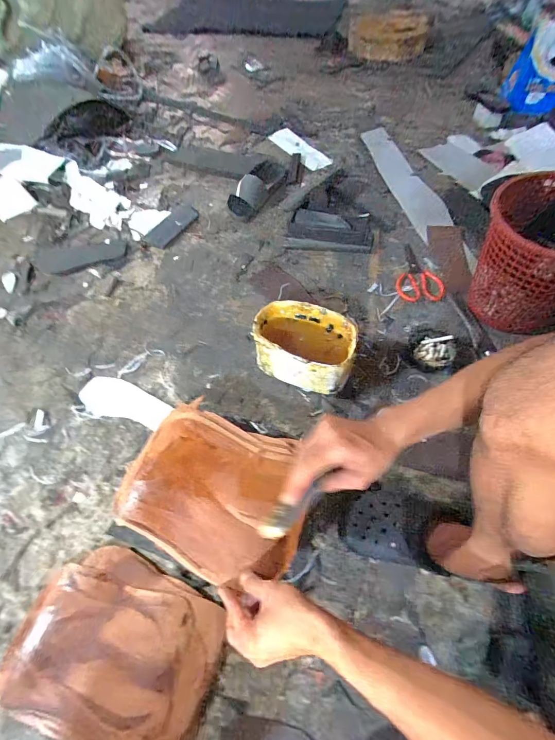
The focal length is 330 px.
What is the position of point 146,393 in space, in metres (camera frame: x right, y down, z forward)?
(-0.279, 0.050, 0.712)

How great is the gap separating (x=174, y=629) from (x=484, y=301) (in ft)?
2.748

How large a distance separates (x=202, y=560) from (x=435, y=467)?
1.440 feet

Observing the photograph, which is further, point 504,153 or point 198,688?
point 504,153

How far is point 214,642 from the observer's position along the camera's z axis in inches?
19.43

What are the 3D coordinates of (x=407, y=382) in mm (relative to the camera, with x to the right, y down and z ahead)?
(272, 26, 698)

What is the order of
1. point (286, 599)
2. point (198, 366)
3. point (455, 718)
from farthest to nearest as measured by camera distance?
point (198, 366) > point (286, 599) > point (455, 718)

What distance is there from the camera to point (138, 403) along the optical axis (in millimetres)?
704

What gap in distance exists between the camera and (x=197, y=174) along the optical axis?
1159 mm

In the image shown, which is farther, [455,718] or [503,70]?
[503,70]

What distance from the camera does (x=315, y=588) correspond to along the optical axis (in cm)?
53.5

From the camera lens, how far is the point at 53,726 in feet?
1.490

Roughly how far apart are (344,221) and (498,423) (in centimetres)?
80.8

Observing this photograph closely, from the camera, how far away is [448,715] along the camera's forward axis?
274 millimetres

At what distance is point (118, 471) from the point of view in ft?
2.123

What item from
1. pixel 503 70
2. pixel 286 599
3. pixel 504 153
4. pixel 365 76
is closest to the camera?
pixel 286 599

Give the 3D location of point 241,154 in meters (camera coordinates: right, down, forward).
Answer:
(-0.127, -0.764, 1.185)

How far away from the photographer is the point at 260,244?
3.111 feet

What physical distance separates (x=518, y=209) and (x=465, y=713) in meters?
0.763

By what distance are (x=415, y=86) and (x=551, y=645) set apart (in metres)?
1.779

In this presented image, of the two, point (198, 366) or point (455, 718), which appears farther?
point (198, 366)

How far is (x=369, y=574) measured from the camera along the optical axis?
54.5 centimetres

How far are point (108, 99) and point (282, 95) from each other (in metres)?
0.731
